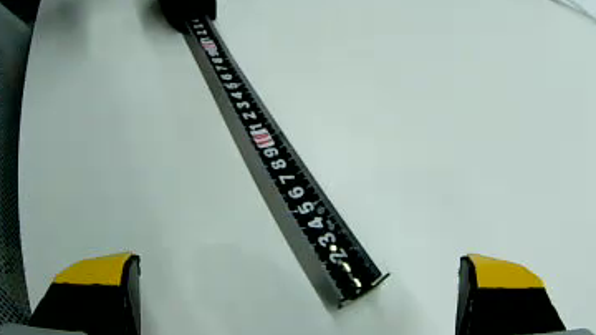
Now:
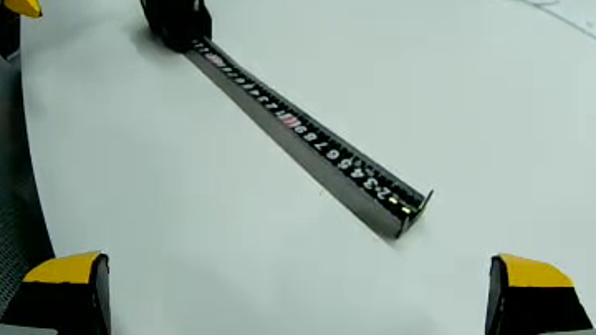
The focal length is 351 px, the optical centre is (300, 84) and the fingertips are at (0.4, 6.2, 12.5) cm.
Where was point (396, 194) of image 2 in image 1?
[351, 261]
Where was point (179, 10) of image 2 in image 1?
out of view
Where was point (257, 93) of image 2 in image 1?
[239, 97]
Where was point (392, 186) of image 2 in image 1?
[349, 250]
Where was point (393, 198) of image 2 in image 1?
[346, 264]
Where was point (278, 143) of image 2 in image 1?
[246, 163]
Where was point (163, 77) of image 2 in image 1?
[157, 59]
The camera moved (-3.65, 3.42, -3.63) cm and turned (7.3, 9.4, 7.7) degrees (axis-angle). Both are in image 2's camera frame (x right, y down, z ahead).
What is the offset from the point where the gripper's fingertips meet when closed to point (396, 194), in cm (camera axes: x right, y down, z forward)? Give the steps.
In image 1: (351, 261)
Lens distortion: noticeable, but triangulation still works here
Without the rotation = (351, 261) rotated by (-7.3, -9.4, -7.7) degrees = (322, 312)
Parallax in y = 312 - 194 = 118 px
Pixels from centre = 312 - 84 = 228 px
Depth = (focal length × move down - pixels from centre × move ahead) / parallax = (351 × 3.42 - 228 × (-3.63)) / 118 = (1200.42 - (-827.64)) / 118 = 2028.06 / 118 = 17.2 cm
Right of the camera ≈ 5.0 cm
Down from the camera ≈ 5.8 cm
From the fingertips = (right, down, depth) - fingertips = (5.0, 5.8, 17.2) - (0.4, 6.2, 12.5) = (4.6, -0.4, 4.7) cm
If I closed now, would that point be between the fingertips? no
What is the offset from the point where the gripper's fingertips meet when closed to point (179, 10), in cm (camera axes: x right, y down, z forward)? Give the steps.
In image 1: out of view, so can't triangulate
Depth ≈ 28.0 cm
Right of the camera ≈ -10.2 cm
Down from the camera ≈ -6.2 cm
From the fingertips = (right, down, depth) - fingertips = (-10.2, -6.2, 28.0) - (0.4, 6.2, 12.5) = (-10.6, -12.4, 15.5) cm
If I closed now, would that point be between the fingertips? no
